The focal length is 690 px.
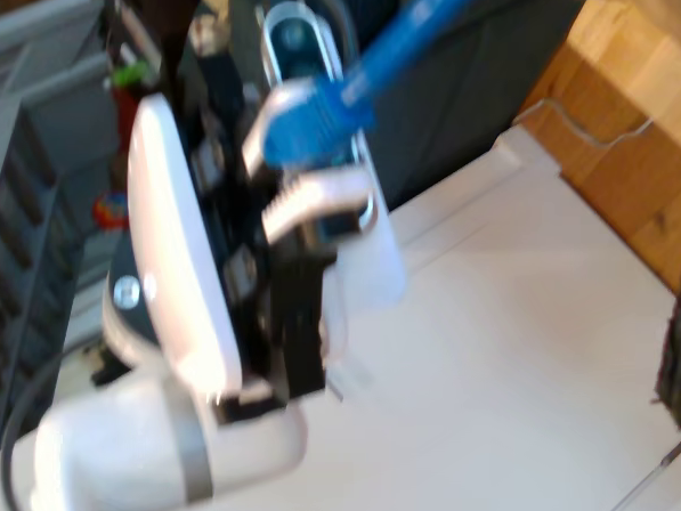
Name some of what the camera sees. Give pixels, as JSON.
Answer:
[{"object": "blue cable", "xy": [366, 74]}]

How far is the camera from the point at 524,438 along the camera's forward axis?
4.779 ft

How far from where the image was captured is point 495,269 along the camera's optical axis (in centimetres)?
168.2

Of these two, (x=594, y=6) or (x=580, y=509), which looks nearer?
(x=594, y=6)

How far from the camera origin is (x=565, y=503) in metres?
1.396

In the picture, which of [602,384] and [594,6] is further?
[602,384]

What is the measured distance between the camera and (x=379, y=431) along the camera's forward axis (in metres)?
1.440

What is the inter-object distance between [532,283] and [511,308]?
0.097 metres

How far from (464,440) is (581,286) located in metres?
0.515

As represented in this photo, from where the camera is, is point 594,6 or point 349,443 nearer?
point 594,6

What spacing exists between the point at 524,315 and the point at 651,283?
372 millimetres

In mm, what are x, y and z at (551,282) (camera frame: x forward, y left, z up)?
(1686, -513, -65)

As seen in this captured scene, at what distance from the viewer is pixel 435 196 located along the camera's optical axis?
1.776 m

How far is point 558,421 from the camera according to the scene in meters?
1.488

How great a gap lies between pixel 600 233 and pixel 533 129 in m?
0.350

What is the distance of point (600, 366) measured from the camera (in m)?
1.575

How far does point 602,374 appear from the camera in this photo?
1.565m

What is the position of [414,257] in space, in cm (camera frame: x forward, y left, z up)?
(167.3, -17.9, -0.4)
